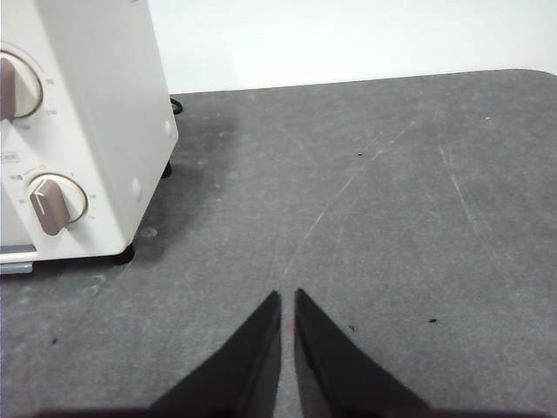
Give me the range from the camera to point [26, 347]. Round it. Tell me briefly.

Looks like 25 centimetres.

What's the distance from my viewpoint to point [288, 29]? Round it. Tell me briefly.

63 centimetres or so.

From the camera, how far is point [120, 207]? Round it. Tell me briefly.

Around 27 centimetres.

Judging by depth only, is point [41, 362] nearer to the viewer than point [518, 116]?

Yes

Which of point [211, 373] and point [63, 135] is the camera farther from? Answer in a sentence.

Point [63, 135] is more distant.

